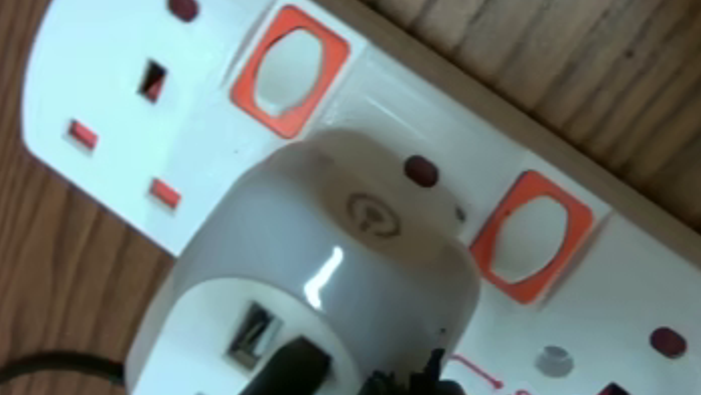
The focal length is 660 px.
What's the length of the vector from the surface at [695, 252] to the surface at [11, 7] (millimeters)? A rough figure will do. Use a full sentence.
Between the surface at [695, 252] and the surface at [11, 7], the distance is 169 mm.

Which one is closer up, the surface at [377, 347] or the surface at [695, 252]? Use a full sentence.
Comparing how far the surface at [377, 347] and the surface at [695, 252] are from the camera, the nearer is the surface at [377, 347].

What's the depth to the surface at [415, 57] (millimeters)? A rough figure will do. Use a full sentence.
The estimated depth of the surface at [415, 57] from the camera is 123 mm.

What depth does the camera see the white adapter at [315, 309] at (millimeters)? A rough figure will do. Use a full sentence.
Measured from the camera, the white adapter at [315, 309] is 94 mm away.

